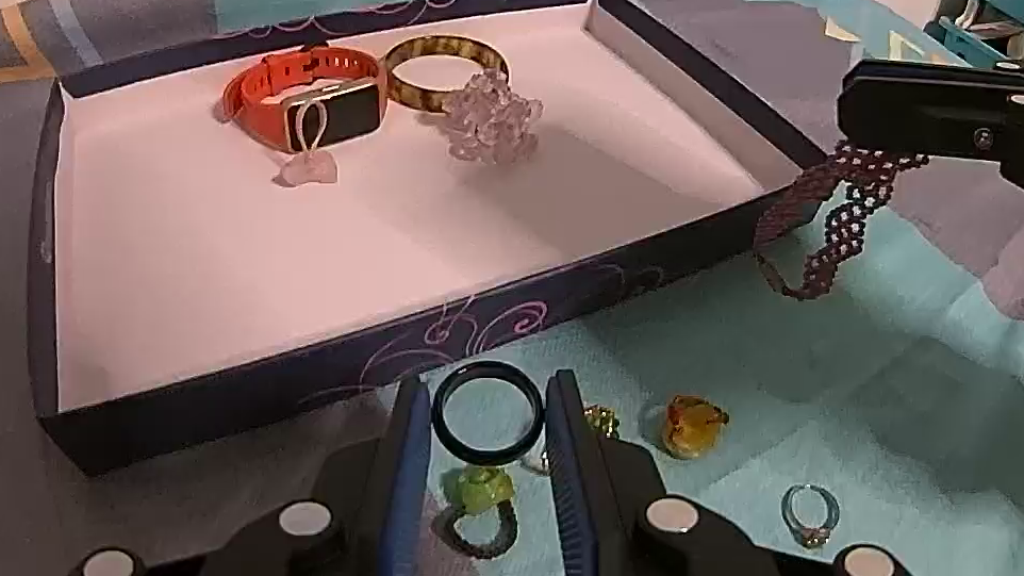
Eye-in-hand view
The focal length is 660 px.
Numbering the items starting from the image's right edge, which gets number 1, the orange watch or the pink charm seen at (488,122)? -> the pink charm
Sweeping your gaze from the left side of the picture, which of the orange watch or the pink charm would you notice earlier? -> the orange watch
